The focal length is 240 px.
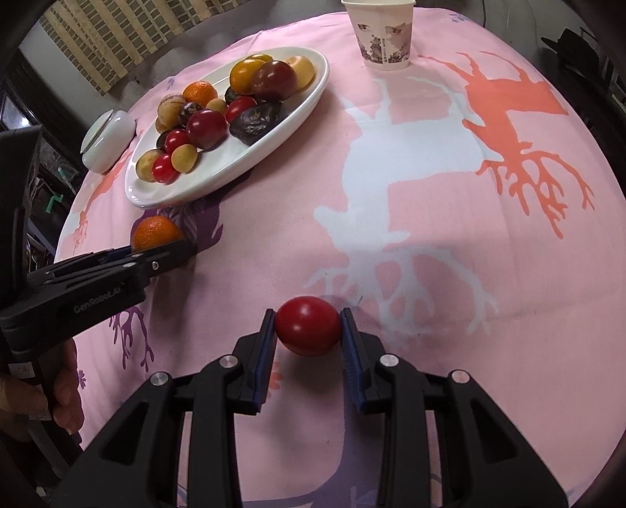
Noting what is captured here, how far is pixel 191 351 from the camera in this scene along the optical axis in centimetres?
14.6

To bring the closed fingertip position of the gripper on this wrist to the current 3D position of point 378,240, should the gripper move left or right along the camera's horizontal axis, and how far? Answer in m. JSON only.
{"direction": "right", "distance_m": 0.037}

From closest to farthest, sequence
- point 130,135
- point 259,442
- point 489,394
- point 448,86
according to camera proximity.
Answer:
point 489,394
point 259,442
point 448,86
point 130,135

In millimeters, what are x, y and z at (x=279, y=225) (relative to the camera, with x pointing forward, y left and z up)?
(159, 20, 20)

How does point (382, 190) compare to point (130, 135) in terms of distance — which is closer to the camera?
point (382, 190)

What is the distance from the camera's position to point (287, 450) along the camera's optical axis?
0.351 ft

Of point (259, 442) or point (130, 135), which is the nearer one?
point (259, 442)

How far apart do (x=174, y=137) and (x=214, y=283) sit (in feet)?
0.53

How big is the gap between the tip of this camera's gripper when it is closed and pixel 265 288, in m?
0.04

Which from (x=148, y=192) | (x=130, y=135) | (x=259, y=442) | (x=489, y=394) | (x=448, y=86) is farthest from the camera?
(x=130, y=135)

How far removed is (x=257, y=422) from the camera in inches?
4.64

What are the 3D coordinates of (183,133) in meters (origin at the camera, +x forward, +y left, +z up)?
(0.199, 0.130, 0.125)

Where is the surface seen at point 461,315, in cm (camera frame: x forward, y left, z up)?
(10.5, -7.9, -3.1)

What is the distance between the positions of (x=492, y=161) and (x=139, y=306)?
0.30 metres

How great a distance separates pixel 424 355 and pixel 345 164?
13.1 cm

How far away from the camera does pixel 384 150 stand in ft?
0.50

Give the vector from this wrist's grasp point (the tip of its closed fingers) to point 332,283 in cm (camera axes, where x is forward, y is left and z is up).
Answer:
(0.5, -1.1, 2.1)

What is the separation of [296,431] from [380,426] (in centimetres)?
4.7

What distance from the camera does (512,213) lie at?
10.6 cm

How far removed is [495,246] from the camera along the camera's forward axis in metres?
0.11

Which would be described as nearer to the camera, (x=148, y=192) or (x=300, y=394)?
(x=300, y=394)

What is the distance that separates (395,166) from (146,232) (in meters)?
0.18

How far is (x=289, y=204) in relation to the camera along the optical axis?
0.16m

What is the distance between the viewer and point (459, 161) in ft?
0.42

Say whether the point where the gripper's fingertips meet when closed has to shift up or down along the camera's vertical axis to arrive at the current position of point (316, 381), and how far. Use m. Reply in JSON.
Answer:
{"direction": "down", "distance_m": 0.032}

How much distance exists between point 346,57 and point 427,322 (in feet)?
0.95

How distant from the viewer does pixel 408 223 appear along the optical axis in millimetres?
130
